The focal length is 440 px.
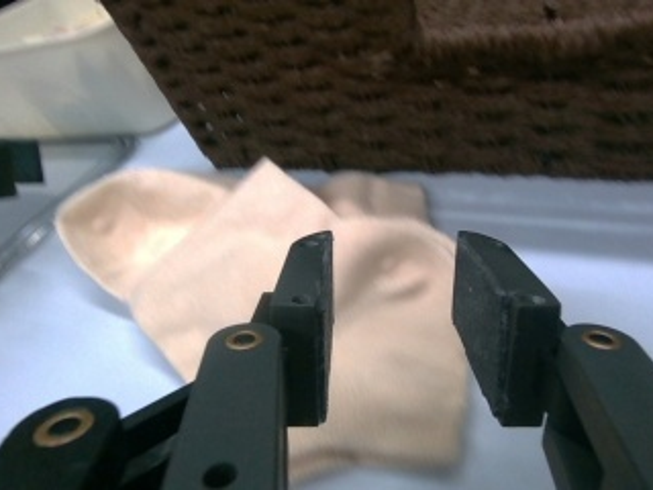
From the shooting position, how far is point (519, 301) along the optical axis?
68 mm

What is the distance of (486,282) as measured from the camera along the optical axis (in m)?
0.07

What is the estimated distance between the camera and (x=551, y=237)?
156 millimetres

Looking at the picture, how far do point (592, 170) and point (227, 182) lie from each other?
0.18m

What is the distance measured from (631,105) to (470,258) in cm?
10.8

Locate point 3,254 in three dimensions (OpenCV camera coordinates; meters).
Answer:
(-0.185, 0.005, 0.267)

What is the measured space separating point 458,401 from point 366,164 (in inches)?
4.82

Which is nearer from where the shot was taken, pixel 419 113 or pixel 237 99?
pixel 419 113

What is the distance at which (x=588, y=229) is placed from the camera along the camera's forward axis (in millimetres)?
152

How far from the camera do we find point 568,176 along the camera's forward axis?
170 mm

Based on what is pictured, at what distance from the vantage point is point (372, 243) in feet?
0.45

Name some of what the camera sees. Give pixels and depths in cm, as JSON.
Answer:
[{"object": "socks", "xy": [235, 276], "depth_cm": 17.1}]

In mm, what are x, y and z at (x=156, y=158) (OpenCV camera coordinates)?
(-113, -58, 305)

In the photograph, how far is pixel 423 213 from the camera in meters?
0.18

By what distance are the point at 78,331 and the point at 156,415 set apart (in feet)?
0.54

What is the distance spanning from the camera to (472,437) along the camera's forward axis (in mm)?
118

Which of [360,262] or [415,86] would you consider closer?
[360,262]

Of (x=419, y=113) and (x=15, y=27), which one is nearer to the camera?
(x=419, y=113)
